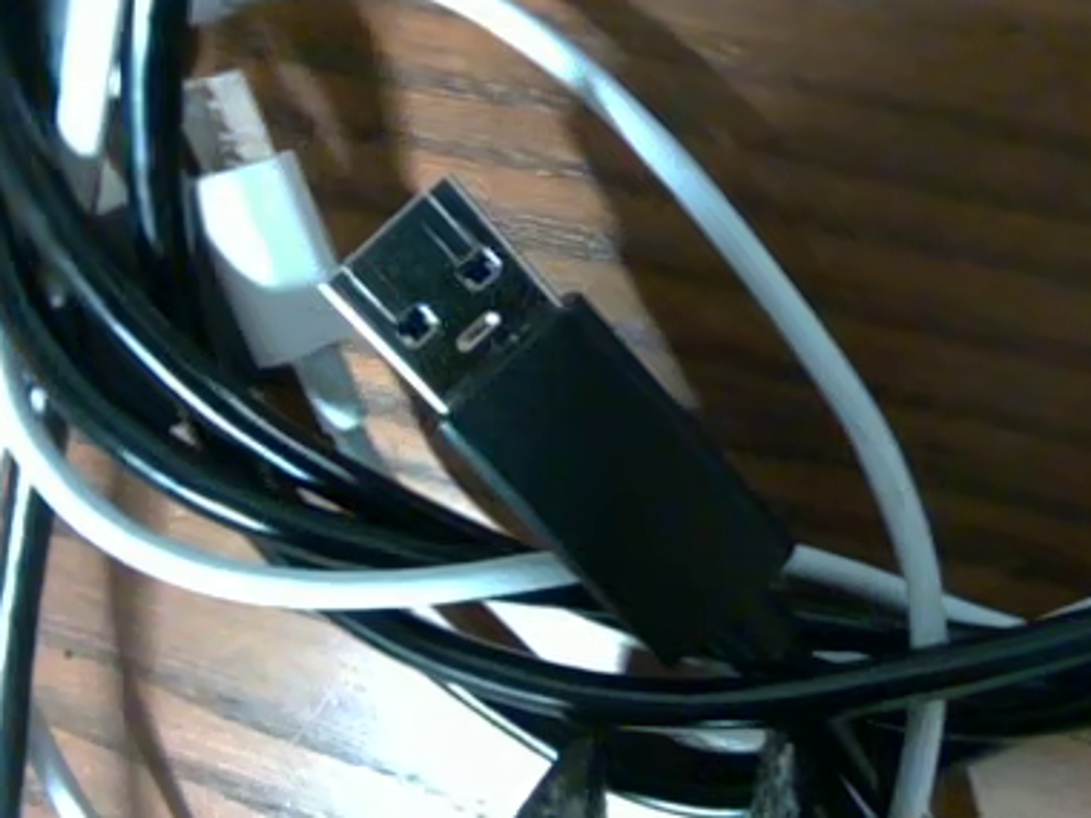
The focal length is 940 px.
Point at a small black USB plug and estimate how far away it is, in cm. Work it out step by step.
Position in the image: (564, 420)
Edge pixels: (386, 228), (778, 658)
Size in the image = √((778 − 386)² + (658 − 228)²) = 582 px
True size ≈ 4.9 cm
Distance = focal length × true size / size in the image = 940 × 4.9 / 582 = 7.9 cm
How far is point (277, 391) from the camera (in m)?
0.10
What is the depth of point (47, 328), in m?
0.08
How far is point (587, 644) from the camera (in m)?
0.10
